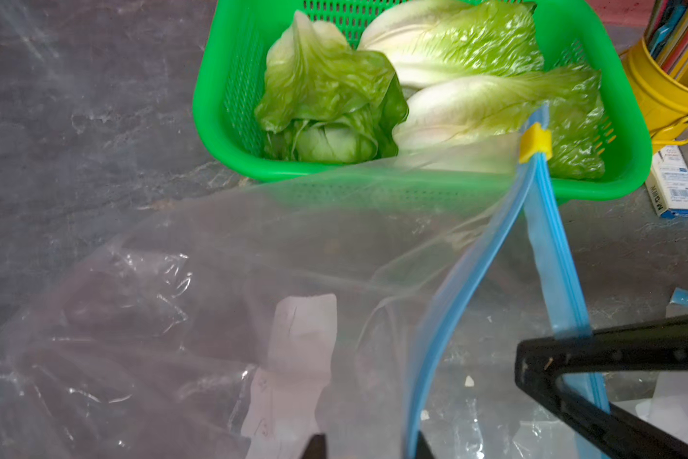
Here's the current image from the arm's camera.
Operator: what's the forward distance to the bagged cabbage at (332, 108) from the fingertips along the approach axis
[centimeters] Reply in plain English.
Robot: To be level with the bagged cabbage at (332, 108), the gripper must still advance 20.2 cm.
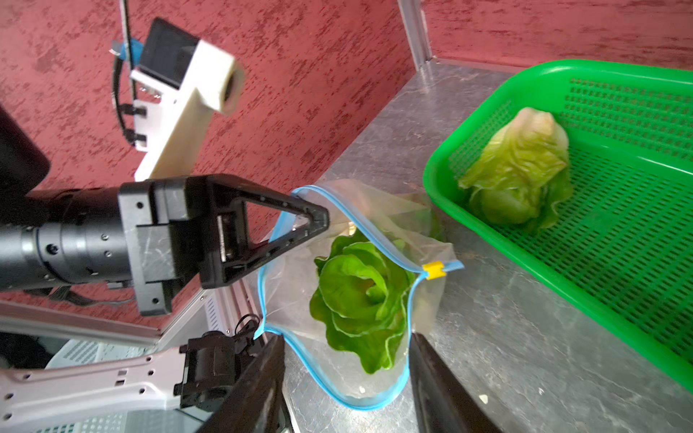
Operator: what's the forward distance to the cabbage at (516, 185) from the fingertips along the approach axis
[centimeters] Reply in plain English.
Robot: To be level with the cabbage at (516, 185), the gripper must still advance 20.0 cm.
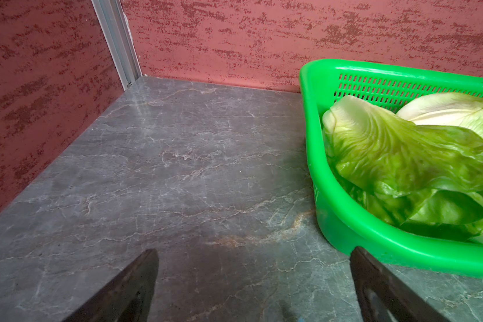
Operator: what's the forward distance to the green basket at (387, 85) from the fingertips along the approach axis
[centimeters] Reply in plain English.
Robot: To be level with the green basket at (387, 85), the gripper must still advance 23.9 cm.
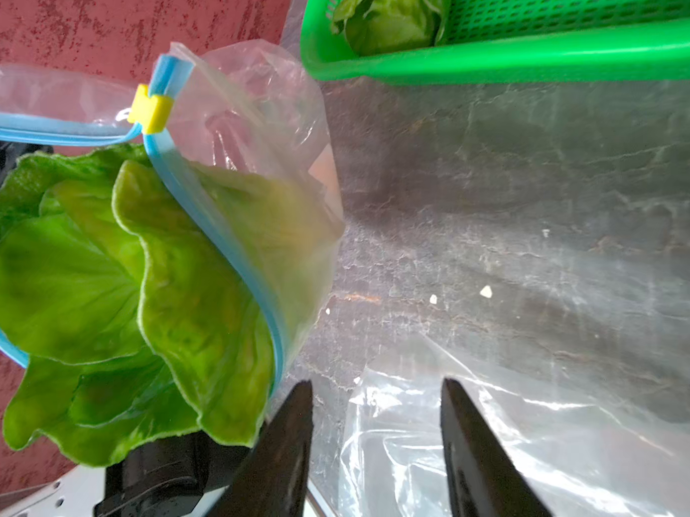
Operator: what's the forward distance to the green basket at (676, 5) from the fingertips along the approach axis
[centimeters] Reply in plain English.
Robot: To be level with the green basket at (676, 5), the gripper must still advance 17.4 cm.
